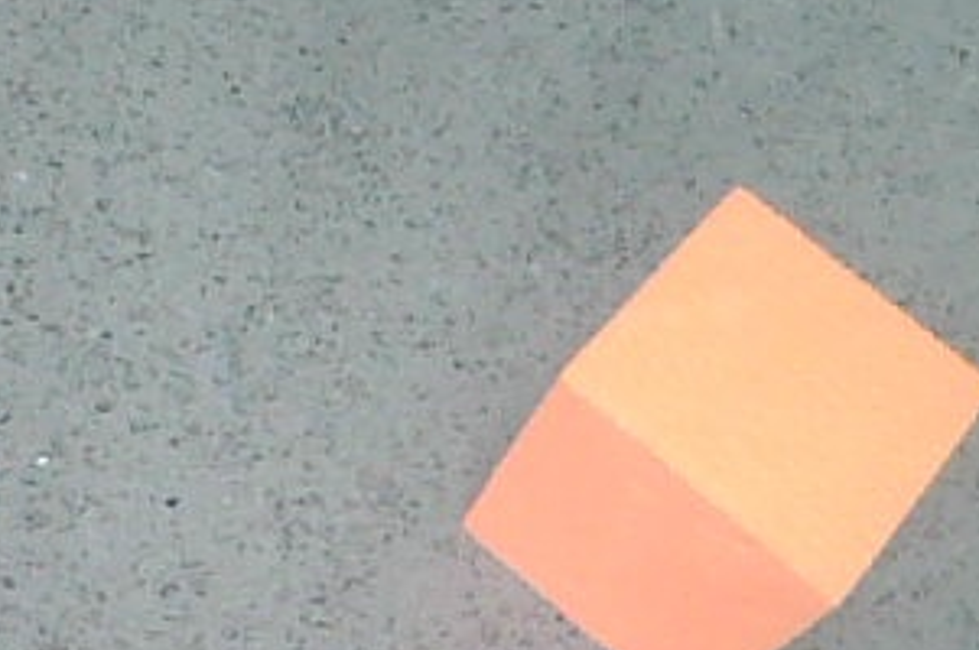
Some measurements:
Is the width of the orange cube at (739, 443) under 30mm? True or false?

false

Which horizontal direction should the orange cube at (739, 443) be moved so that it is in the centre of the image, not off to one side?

left

